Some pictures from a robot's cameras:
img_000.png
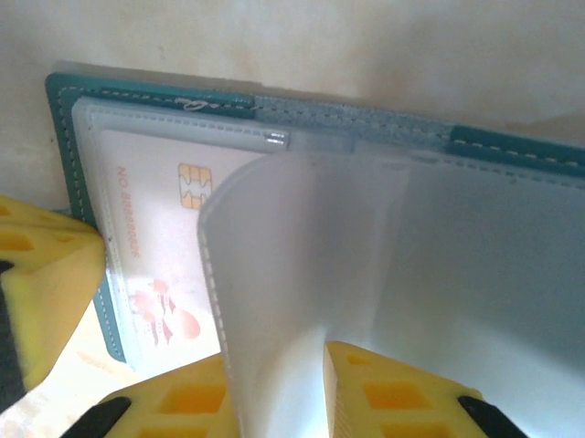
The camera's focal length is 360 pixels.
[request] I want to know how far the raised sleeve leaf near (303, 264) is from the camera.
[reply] about 3.5 inches
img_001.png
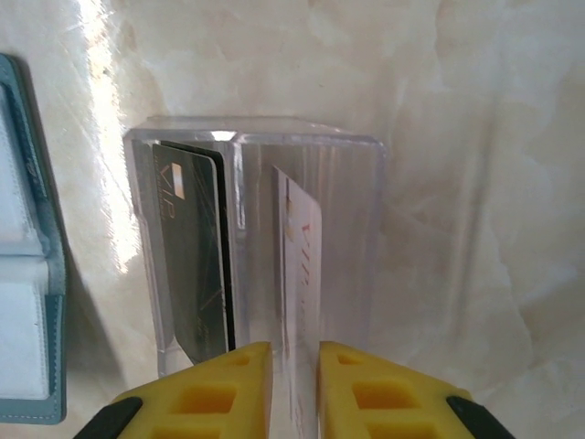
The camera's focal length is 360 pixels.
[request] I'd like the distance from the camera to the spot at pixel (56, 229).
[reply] about 6.1 inches
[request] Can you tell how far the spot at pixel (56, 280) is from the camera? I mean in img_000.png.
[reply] about 3.3 inches
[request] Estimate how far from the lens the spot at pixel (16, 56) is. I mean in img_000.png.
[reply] about 3.8 inches
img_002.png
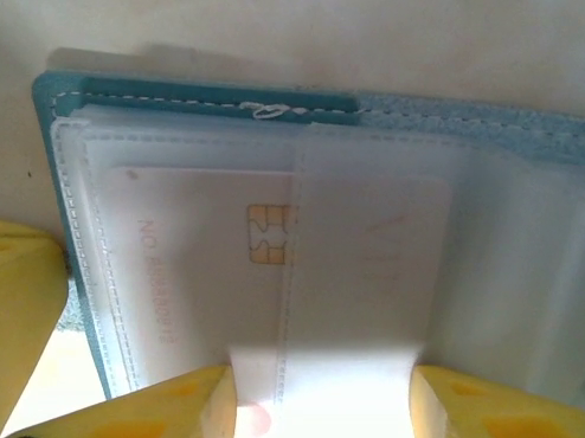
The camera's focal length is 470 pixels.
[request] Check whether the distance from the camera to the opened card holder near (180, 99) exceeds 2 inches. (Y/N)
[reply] Y
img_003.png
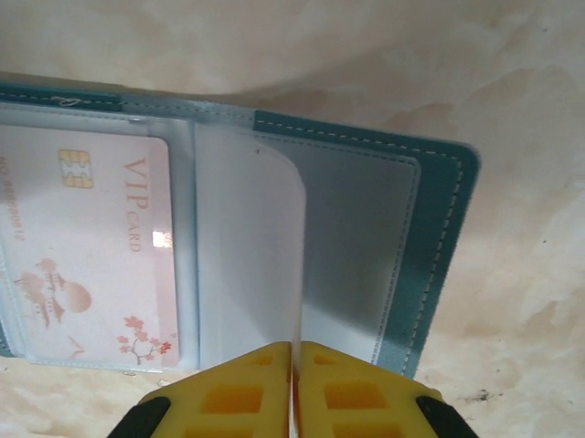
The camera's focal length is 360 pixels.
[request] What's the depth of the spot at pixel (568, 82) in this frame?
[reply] about 4.1 inches
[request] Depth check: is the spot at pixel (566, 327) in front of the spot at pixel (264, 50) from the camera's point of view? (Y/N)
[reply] N
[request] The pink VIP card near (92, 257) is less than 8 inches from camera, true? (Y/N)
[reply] Y
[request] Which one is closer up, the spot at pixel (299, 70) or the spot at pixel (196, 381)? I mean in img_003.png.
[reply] the spot at pixel (196, 381)
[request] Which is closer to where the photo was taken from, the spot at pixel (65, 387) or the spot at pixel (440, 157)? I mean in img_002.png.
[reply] the spot at pixel (440, 157)
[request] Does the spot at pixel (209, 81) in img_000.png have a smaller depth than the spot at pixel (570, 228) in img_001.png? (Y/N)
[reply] Y
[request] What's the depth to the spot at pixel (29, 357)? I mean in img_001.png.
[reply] about 6.1 inches
